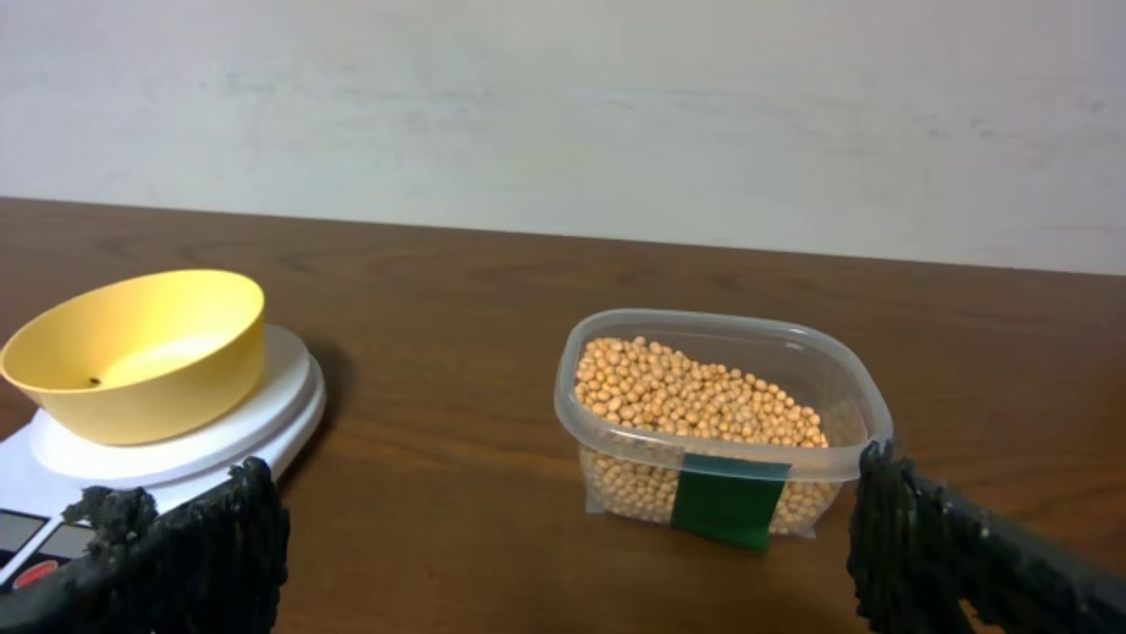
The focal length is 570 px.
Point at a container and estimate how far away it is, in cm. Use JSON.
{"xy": [646, 467], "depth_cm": 25.8}
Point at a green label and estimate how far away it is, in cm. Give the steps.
Position in the image: (725, 504)
Endpoints: (678, 488), (775, 508)
Size in pixels = sqrt((775 - 678)^2 + (508 - 488)^2) = 99 px
Physical size: about 4.5 cm
Distance = focal length * physical size / size in pixels = 570 * 4.5 / 99 = 25.9 cm
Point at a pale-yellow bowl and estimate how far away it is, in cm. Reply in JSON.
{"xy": [134, 360], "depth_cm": 32.3}
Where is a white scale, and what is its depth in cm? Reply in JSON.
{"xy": [53, 464], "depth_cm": 28.2}
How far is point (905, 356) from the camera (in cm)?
42.6
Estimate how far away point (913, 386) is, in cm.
39.4
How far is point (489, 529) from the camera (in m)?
0.290
